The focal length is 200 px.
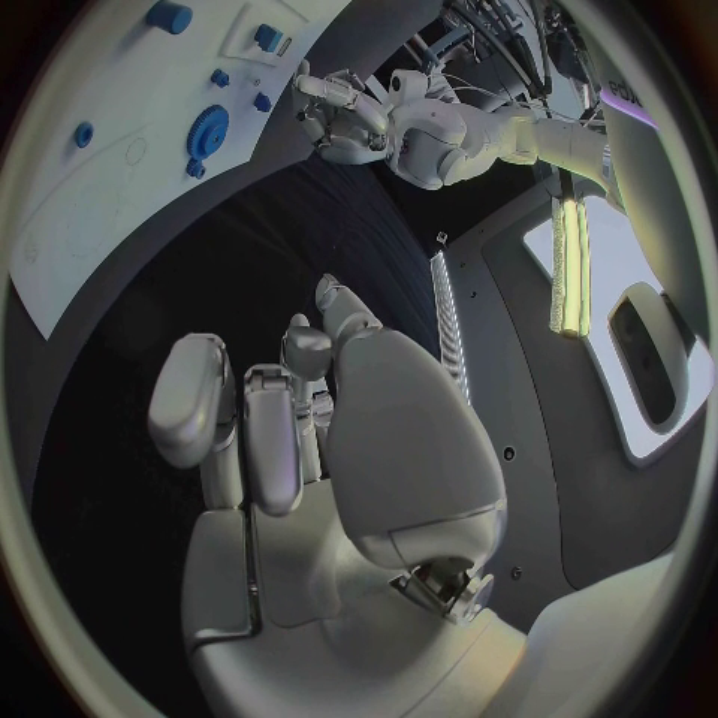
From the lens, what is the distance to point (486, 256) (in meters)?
1.969

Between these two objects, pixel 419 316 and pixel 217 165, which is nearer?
pixel 217 165

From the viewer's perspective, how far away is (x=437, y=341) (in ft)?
6.420

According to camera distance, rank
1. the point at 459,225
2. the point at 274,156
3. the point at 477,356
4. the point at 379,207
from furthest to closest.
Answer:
the point at 459,225 > the point at 379,207 > the point at 477,356 > the point at 274,156

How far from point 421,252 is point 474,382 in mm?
1749

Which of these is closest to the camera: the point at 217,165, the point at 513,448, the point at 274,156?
the point at 217,165

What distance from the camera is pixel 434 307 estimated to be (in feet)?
7.303

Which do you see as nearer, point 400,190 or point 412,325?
point 412,325

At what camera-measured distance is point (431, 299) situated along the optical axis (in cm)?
221.6

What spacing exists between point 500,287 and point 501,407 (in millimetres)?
1037

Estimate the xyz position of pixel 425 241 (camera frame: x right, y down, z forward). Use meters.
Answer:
(1.084, -1.406, 2.724)

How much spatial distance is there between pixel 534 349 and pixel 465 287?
101.7 centimetres

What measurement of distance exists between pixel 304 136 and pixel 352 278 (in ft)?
2.641

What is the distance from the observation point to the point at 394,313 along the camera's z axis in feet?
4.811

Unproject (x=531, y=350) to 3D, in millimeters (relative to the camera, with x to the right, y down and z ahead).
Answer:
(1409, -47, 1223)

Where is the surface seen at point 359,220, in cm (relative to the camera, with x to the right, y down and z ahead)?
(5.3, -92.7, 154.3)

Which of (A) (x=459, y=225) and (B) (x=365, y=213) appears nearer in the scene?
(B) (x=365, y=213)

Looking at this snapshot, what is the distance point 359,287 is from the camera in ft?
4.066

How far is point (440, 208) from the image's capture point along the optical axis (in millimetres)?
2392

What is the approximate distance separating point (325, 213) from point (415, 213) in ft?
6.184

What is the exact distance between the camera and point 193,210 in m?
0.241

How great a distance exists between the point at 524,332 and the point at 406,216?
203.1 centimetres

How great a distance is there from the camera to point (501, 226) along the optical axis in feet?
6.454
